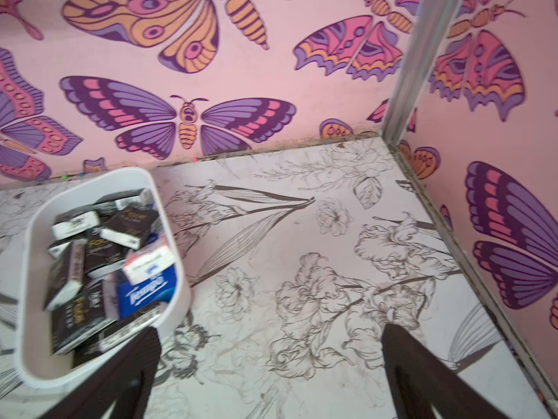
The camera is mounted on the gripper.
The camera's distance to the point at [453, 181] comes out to 14.6 in.
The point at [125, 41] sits 12.6 in from the camera.
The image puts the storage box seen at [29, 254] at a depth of 10.8 in.
